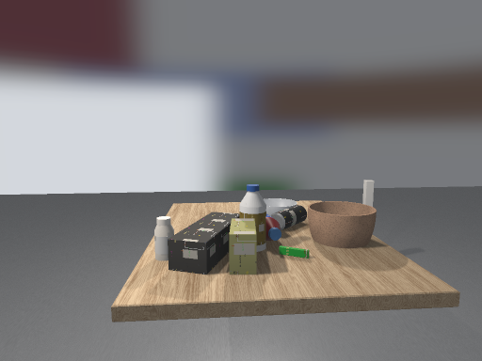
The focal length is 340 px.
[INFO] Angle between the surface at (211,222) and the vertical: 90 degrees
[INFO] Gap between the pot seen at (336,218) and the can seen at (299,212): 2.4 inches
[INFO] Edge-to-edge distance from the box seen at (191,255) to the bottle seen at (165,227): 0.8 inches
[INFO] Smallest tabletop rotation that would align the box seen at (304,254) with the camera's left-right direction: 25 degrees
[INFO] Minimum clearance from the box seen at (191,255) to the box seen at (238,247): 0.3 inches
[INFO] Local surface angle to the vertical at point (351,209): 3 degrees
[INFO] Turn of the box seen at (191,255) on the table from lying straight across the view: 73 degrees
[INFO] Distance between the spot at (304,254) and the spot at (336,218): 4.7 inches
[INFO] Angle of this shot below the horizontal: 8 degrees
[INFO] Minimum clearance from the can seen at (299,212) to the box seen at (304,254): 6.2 inches
